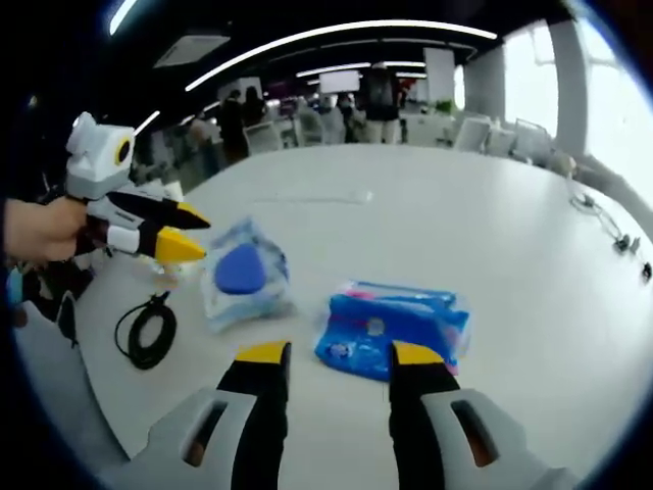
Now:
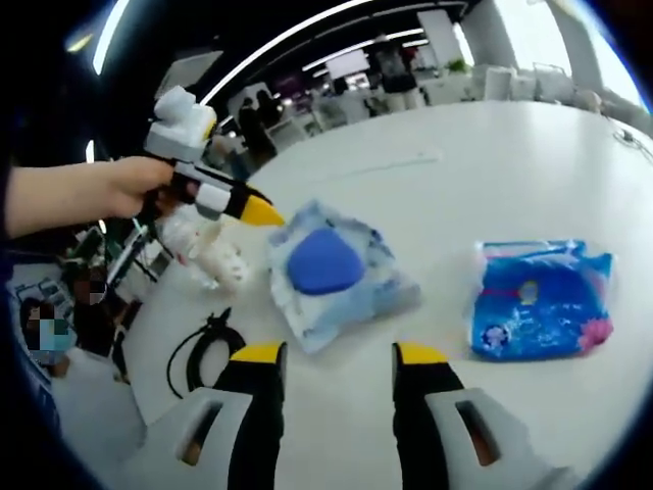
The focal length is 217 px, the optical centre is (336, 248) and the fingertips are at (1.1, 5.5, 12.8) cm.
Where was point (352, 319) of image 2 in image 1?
[245, 315]
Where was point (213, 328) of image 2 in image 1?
[154, 304]
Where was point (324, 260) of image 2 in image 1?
[241, 269]
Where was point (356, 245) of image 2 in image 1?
[266, 263]
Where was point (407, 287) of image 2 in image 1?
[285, 302]
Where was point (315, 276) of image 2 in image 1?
[232, 279]
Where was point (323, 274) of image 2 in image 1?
[237, 279]
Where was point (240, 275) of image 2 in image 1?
[181, 267]
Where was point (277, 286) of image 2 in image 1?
[205, 281]
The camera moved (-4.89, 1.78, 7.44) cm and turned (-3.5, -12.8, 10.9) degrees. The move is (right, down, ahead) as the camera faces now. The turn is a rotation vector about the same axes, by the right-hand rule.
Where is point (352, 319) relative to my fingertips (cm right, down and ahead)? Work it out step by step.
In image 1: (245, 315)
Lens distortion: too large to triangulate
Depth by eye ≈ 16.9 cm
Right of the camera ≈ 1.3 cm
Down from the camera ≈ 5.7 cm
Offset = (right, down, depth) - fingertips = (1.3, 5.7, 16.9) - (1.1, 5.5, 12.8) = (0.2, 0.2, 4.1) cm
Between the fingers? no
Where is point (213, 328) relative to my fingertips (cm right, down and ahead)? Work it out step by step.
In image 1: (154, 304)
Lens distortion: too large to triangulate
Depth by eye ≈ 21.6 cm
Right of the camera ≈ -14.7 cm
Down from the camera ≈ 9.5 cm
Offset = (right, down, depth) - fingertips = (-14.7, 9.5, 21.6) - (1.1, 5.5, 12.8) = (-15.8, 4.0, 8.8) cm
Between the fingers? no
